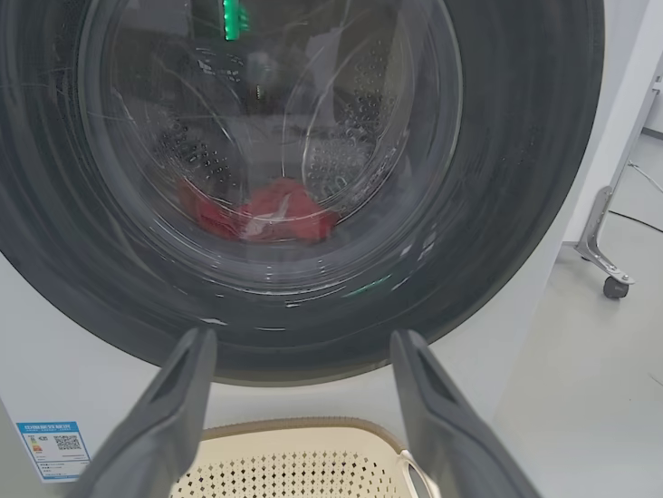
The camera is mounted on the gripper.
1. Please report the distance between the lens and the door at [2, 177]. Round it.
About 28 centimetres.
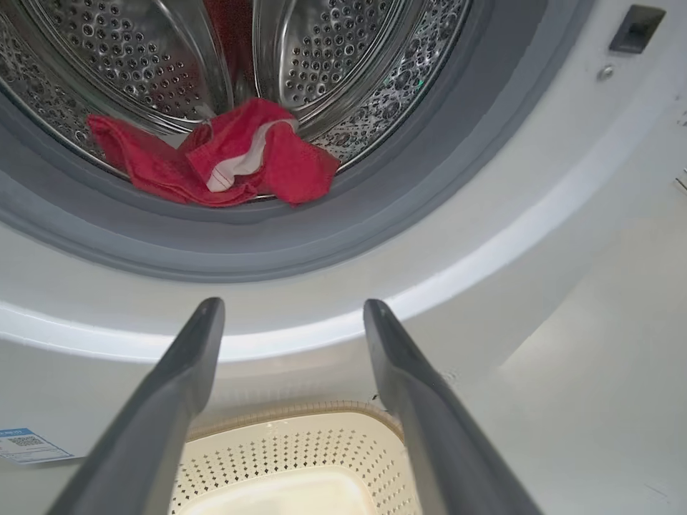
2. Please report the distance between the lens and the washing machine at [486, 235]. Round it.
About 25 centimetres.
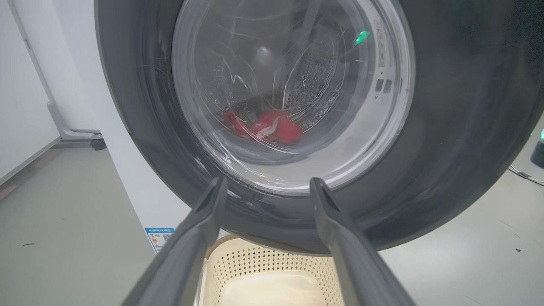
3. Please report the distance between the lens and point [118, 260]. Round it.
About 50 centimetres.
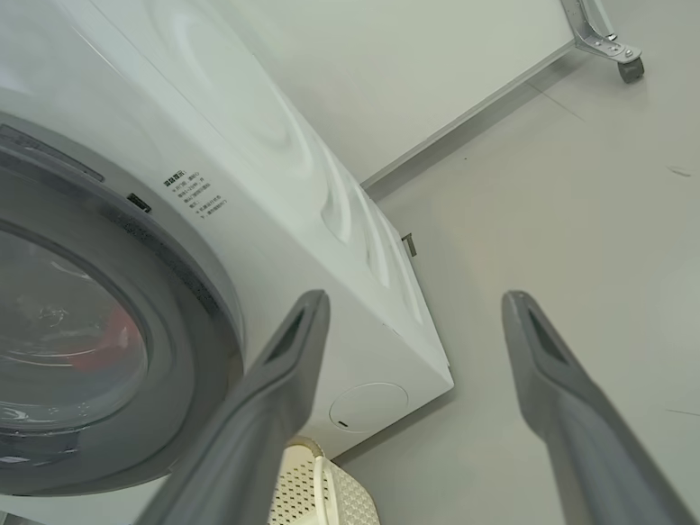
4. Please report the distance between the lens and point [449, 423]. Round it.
About 58 centimetres.
